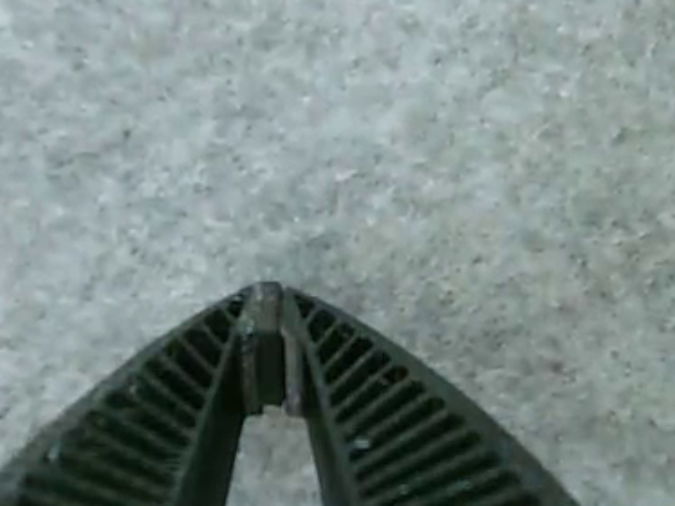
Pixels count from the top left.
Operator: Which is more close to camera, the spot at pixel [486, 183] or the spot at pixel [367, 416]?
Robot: The spot at pixel [367, 416]
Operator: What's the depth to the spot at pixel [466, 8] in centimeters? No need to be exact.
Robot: Around 12 centimeters
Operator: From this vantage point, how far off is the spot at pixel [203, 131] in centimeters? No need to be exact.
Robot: Around 12 centimeters
